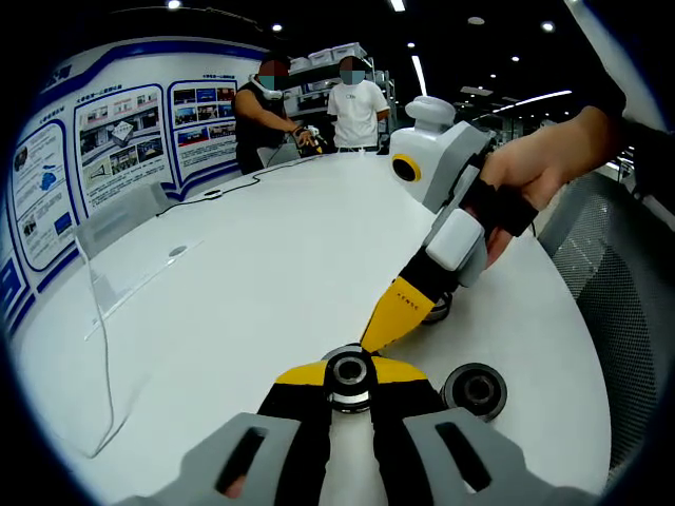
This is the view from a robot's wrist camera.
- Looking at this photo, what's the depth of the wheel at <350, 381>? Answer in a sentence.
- Looking through the camera, the wheel at <350, 381> is about 0.110 m away.
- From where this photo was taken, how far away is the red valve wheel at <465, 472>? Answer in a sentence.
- This image doesn't seem to have a red valve wheel in it.
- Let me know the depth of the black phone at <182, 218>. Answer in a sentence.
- This image doesn't seem to have a black phone in it.
